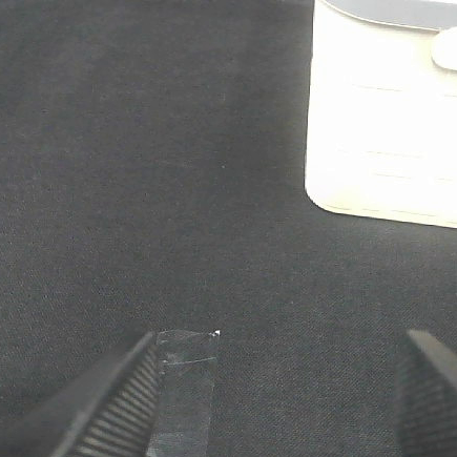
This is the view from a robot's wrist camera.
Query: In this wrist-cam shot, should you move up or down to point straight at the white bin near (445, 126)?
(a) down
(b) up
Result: (b) up
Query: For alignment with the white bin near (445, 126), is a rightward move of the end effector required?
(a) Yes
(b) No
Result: (a) Yes
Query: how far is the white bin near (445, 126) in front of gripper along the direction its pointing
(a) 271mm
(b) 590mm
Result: (a) 271mm
